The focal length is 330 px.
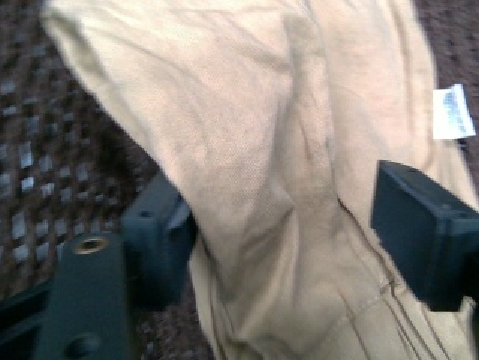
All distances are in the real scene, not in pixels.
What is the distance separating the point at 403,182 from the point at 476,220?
0.068ft

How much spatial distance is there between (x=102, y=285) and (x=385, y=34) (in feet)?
0.633

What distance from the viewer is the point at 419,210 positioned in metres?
0.077

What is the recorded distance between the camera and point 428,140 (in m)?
0.170

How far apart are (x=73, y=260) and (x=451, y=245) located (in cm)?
8.2

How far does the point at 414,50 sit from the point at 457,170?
72 mm

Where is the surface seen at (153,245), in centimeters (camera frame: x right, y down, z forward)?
(-1.9, 1.5, 7.5)

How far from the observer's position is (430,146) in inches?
6.67

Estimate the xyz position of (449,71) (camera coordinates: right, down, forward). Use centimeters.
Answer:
(12.0, -6.2, 17.6)

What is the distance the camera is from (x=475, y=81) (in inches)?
6.76

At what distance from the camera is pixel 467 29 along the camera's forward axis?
6.96 inches

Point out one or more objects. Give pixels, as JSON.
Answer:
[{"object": "cloth", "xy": [276, 172]}]

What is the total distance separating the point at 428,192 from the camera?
79mm

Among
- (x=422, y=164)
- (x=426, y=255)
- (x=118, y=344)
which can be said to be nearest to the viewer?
(x=118, y=344)

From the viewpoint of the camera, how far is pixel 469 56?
0.174 metres

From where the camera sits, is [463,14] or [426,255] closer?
[426,255]

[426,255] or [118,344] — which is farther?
[426,255]

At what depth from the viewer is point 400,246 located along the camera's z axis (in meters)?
0.086
